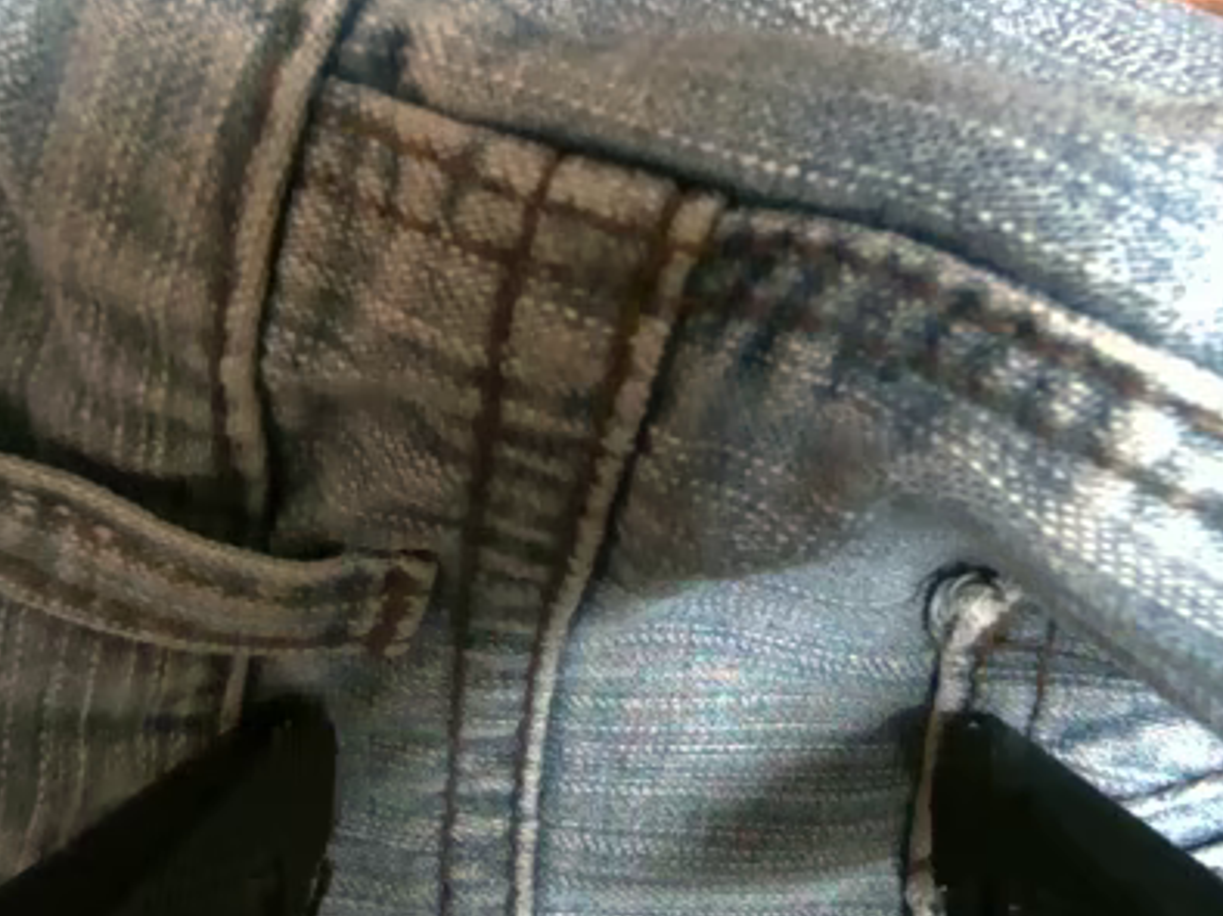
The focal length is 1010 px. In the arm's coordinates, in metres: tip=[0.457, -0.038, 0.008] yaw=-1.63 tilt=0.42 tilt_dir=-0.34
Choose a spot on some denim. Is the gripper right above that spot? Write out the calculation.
Denim: pixel (510, 290)
Going straight down, the gripper lands at: (628, 731)
Gap right in the picture ≈ -0.012 m
Gap up in the picture ≈ 0.042 m
Picture right, in the arm's axes = (cos(yaw), sin(yaw)) = (cos(-1.63), sin(-1.63)) = (-0.059, -0.998)
Picture up, in the arm's axes = (-sin(yaw), cos(yaw)) = (0.998, -0.059)
Move = gap right * picture right + gap up * picture up = -0.012 * (-0.059, -0.998) + 0.042 * (0.998, -0.059) = (0.043, 0.009) m
New position = tip + move = (0.457, -0.038) + (0.043, 0.009) = (0.500, -0.029) m
Length of the move = sqrt(0.043^2 + 0.009^2) = 0.044 m
Lined up (within 0.02 m)? 0.044 >= 0.02, so no
